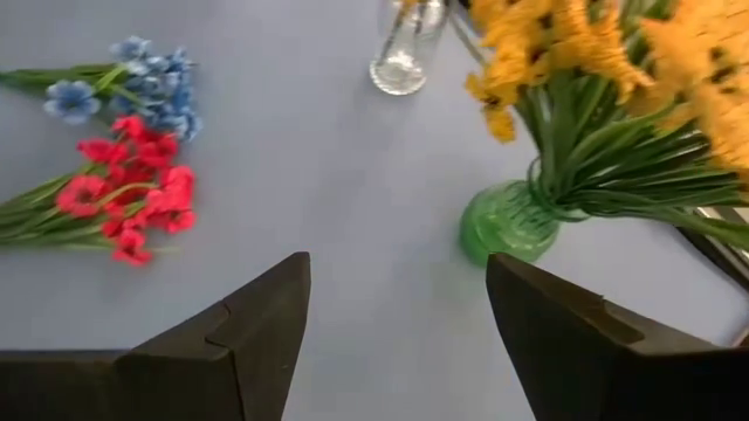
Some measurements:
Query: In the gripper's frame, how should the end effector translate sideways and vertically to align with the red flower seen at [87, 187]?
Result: In the gripper's own frame, pointing the fingers straight at the red flower seen at [87, 187] calls for a shift of 24.0 cm left and 3.5 cm down.
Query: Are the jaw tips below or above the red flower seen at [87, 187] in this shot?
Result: In the shot, the jaw tips are below the red flower seen at [87, 187].
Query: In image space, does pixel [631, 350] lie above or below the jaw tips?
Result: Pixel [631, 350] appears below the jaw tips in the photo.
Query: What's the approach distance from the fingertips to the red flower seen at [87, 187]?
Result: Moving straight along its axis, the tool tip reaches the level of the red flower seen at [87, 187] after 19.2 cm.
